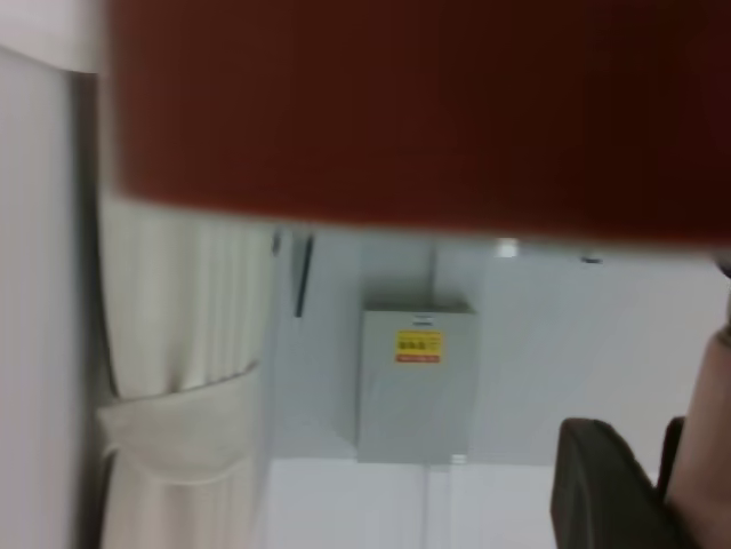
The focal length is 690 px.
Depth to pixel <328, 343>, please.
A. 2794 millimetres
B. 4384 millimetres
A
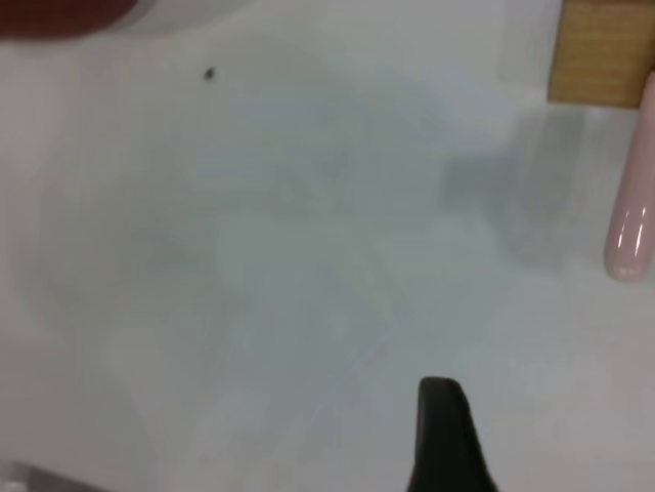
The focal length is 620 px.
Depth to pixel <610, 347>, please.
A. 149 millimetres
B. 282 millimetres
B
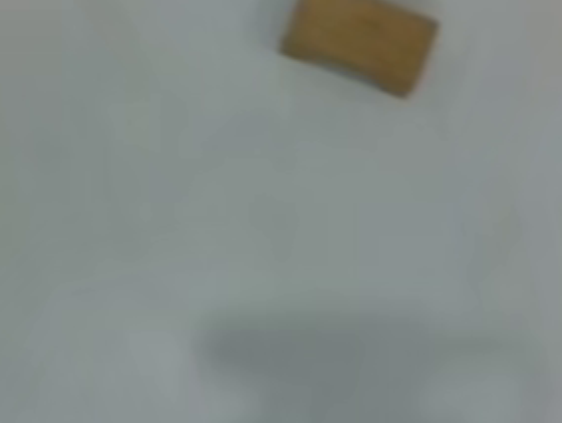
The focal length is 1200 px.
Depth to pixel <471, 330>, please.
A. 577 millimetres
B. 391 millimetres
A
